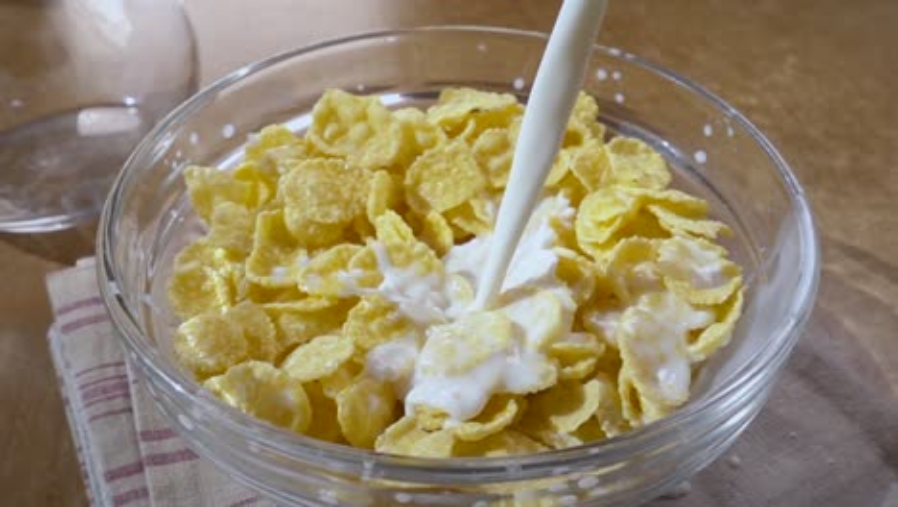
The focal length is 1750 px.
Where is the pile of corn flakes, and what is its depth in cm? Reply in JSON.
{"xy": [407, 219], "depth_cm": 42.7}
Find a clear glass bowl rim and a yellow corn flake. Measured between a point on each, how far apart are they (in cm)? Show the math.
Clear glass bowl rim: at (459, 463), depth ≈ 34.1 cm
Yellow corn flake: at (659, 346), depth ≈ 38.1 cm
Offset across the image ≈ 4.8 cm
Depth offset = 38.1 - 34.1 = 4.0 cm
Total distance = sqrt(offset across the image^2 + depth offset^2) = sqrt(4.8^2 + 4.0^2) = 6.2 cm
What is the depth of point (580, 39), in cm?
37.7
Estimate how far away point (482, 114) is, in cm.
44.5
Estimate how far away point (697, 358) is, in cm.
38.6
